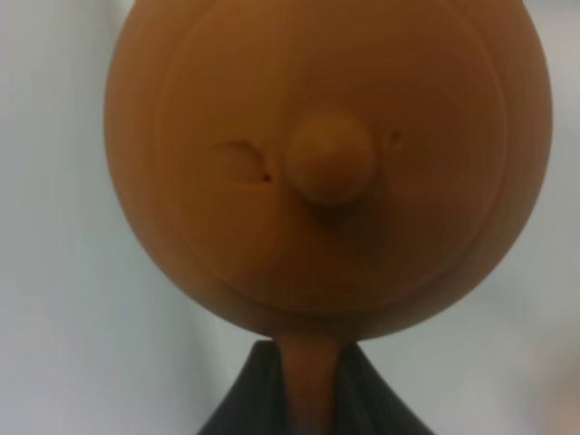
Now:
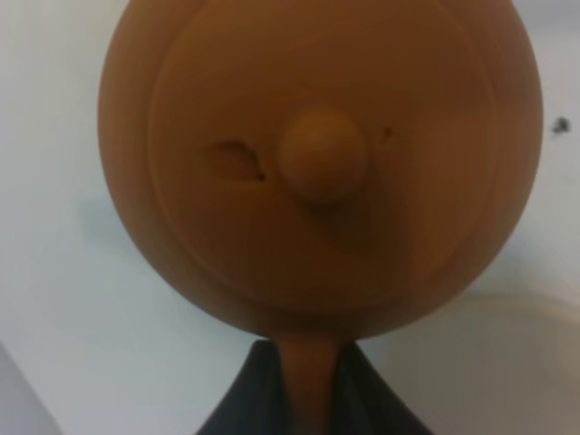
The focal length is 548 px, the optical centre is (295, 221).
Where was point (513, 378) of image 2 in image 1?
out of view
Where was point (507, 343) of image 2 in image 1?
out of view
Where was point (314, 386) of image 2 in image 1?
moved
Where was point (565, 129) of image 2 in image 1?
out of view
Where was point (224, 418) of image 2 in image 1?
on the gripper
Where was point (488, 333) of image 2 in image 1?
out of view
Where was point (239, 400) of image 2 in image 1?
on the gripper
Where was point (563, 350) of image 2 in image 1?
out of view
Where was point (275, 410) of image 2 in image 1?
on the gripper
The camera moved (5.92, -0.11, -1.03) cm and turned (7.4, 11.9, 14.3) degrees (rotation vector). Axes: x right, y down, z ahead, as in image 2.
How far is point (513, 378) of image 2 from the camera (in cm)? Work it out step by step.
Same point in image 1: out of view, so can't triangulate
Depth ≈ 20.4 cm
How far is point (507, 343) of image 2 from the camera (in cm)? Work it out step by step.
Same point in image 1: out of view, so can't triangulate
Depth ≈ 20.0 cm
